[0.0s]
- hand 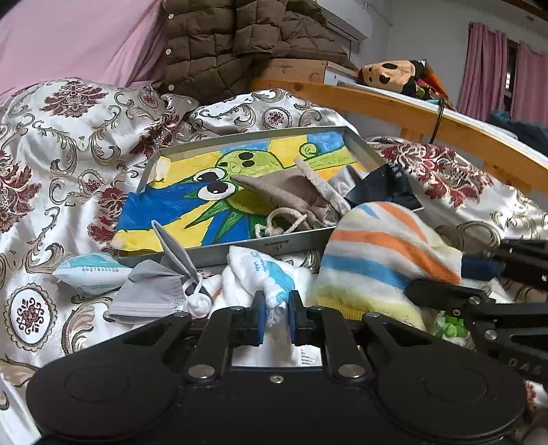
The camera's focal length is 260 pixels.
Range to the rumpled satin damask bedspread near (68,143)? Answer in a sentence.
Measured from the camera, the rumpled satin damask bedspread near (68,143) is 13.2 inches away.
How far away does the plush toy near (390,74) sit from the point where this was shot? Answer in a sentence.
The distance from the camera to the plush toy near (390,74) is 21.7 inches.
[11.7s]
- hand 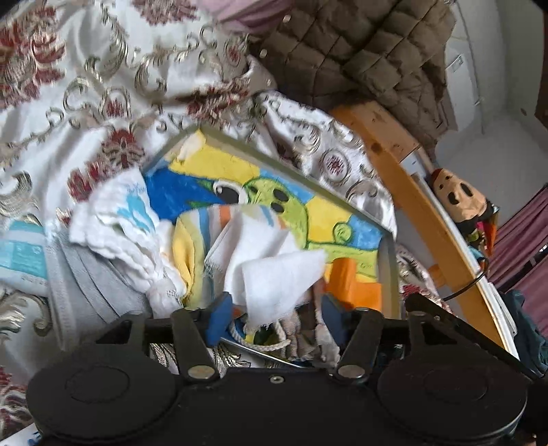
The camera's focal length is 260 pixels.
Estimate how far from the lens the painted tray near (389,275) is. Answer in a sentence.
Relative to the camera, the painted tray near (389,275) sits at a depth of 14.2 inches.
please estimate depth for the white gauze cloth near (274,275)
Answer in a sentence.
The camera depth at the white gauze cloth near (274,275) is 8.3 inches.
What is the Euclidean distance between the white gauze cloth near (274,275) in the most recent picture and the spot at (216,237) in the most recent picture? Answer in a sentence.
The Euclidean distance from the white gauze cloth near (274,275) in the most recent picture to the spot at (216,237) in the most recent picture measures 2.5 inches.
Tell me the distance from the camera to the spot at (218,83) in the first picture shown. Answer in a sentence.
The distance from the camera to the spot at (218,83) in the first picture shown is 25.6 inches.
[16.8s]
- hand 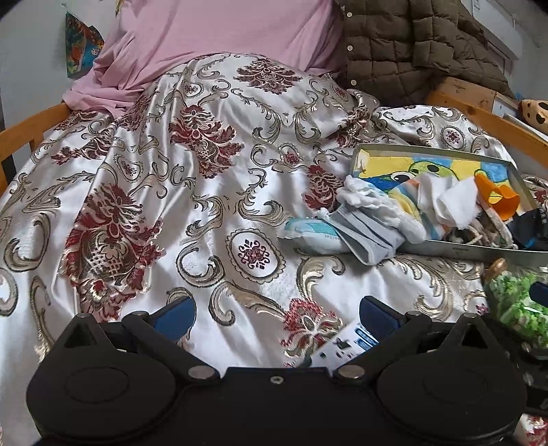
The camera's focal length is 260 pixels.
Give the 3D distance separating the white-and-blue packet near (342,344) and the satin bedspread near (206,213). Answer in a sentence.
In the real scene, the white-and-blue packet near (342,344) and the satin bedspread near (206,213) are separated by 9.2 inches, point to point.
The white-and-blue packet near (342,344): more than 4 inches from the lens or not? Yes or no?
yes
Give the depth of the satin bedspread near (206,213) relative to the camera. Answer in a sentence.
The camera sees the satin bedspread near (206,213) at a depth of 12.9 inches.
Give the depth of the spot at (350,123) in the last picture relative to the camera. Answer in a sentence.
The spot at (350,123) in the last picture appears at a camera distance of 22.3 inches.
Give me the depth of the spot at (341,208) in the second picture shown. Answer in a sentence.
The spot at (341,208) in the second picture shown lies at roughly 15.6 inches from the camera.
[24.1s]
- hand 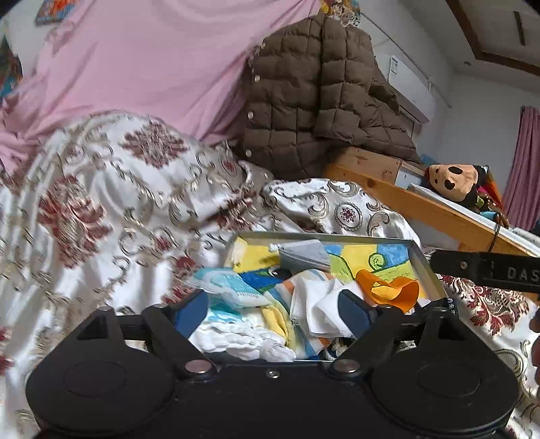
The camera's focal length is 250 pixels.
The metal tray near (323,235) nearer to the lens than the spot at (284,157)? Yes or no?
yes
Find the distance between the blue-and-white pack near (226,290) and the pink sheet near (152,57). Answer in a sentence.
The 3D distance between the blue-and-white pack near (226,290) and the pink sheet near (152,57) comes to 35.7 inches.
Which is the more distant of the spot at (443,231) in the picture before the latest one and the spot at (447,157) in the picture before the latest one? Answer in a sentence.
Of the spot at (443,231) in the picture before the latest one and the spot at (447,157) in the picture before the latest one, the more remote from the camera is the spot at (447,157) in the picture before the latest one.
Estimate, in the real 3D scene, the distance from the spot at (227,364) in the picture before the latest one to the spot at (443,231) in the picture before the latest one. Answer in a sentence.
The distance from the spot at (227,364) in the picture before the latest one to the spot at (443,231) in the picture before the latest one is 11.9 inches.
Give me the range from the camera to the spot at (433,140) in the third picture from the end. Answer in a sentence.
By my estimate, the spot at (433,140) in the third picture from the end is 26.8 inches from the camera.
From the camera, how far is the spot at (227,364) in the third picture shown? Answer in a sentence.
The camera is separated from the spot at (227,364) in the third picture shown by 7.1 inches.
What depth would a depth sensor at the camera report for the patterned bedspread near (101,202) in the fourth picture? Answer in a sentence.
By my estimate, the patterned bedspread near (101,202) in the fourth picture is 15.2 inches from the camera.
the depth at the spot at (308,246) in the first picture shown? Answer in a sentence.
In camera coordinates, the spot at (308,246) in the first picture shown has a depth of 10.6 inches.
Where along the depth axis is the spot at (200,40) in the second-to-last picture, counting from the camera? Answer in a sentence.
The photo places the spot at (200,40) in the second-to-last picture at a depth of 26.4 inches.
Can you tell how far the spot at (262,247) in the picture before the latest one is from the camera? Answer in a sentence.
The camera is separated from the spot at (262,247) in the picture before the latest one by 12.0 inches.
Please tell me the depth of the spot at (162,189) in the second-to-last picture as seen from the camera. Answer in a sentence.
Looking through the camera, the spot at (162,189) in the second-to-last picture is about 13.3 inches away.
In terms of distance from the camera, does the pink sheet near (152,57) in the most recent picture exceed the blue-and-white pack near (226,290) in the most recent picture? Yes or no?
yes
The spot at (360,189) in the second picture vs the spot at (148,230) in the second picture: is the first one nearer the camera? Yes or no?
no
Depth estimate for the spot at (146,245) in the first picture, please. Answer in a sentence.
By my estimate, the spot at (146,245) in the first picture is 9.7 inches from the camera.
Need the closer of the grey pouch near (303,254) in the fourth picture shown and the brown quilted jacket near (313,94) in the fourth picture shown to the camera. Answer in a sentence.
Looking at the grey pouch near (303,254) in the fourth picture shown and the brown quilted jacket near (313,94) in the fourth picture shown, the camera sits closer to the grey pouch.
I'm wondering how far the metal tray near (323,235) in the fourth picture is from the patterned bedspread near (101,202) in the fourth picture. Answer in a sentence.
The distance from the patterned bedspread near (101,202) in the fourth picture to the metal tray near (323,235) in the fourth picture is 16.8 inches.
